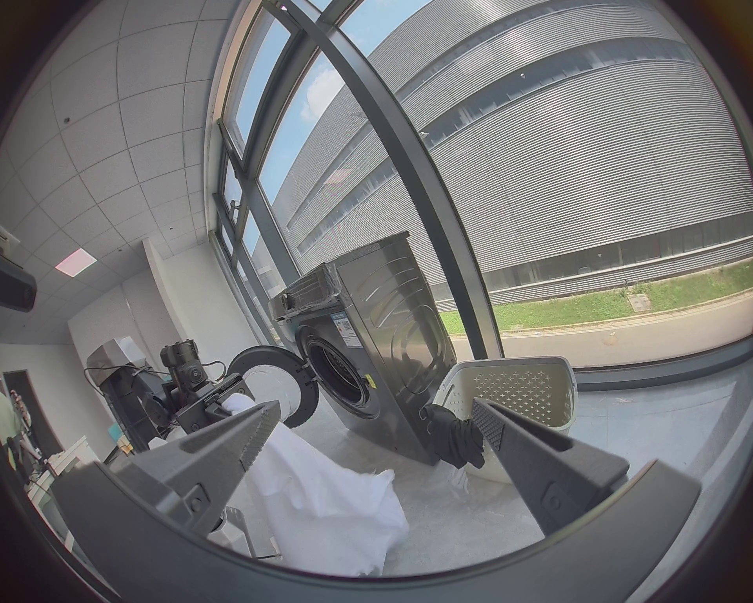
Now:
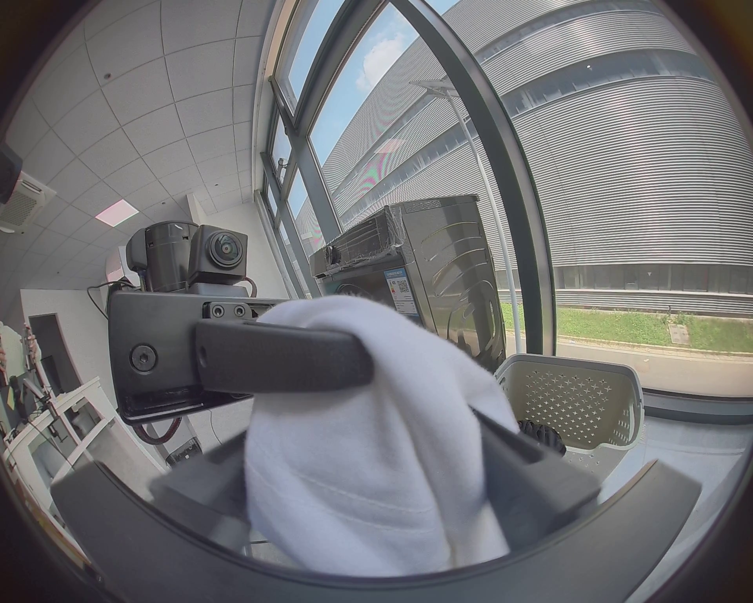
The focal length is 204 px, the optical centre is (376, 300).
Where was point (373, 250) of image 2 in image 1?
[318, 298]
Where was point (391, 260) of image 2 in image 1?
[333, 306]
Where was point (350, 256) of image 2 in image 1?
[302, 303]
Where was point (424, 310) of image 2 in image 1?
[367, 341]
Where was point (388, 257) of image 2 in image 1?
[331, 303]
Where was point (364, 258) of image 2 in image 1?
[312, 305]
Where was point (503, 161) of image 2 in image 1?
[425, 198]
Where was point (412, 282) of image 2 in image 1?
[353, 321]
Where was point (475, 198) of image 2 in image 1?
[407, 234]
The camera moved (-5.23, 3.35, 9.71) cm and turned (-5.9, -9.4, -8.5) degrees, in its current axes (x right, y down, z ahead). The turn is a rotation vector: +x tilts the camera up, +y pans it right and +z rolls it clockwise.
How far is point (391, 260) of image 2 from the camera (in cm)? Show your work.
In image 1: (333, 306)
Lens distortion: small
Without the rotation = (333, 306) rotated by (5.9, 9.4, 8.5) degrees = (368, 281)
Shift in x = 368 - 391 = -23 px
Pixels from centre = 368 - 376 = -8 px
Depth = (focal length · move right - pixels from centre · move ahead) / shift = (204 · (-5.23) - (-8) · 9.71) / (-23) = (-1066.92 - (-77.68)) / (-23) = -989.24 / (-23) = 43.0 cm
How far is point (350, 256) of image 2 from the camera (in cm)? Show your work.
In image 1: (302, 303)
Lens distortion: small
Without the rotation = (302, 303) rotated by (5.9, 9.4, 8.5) degrees = (340, 274)
Shift in y = 274 - 256 = 18 px
Pixels from centre = 274 - 300 = -26 px
Depth = (focal length · move down - pixels from centre · move ahead) / shift = (204 · 3.35 - (-26) · 9.71) / 18 = (683.4 - (-252.46)) / 18 = 935.86 / 18 = 52.0 cm
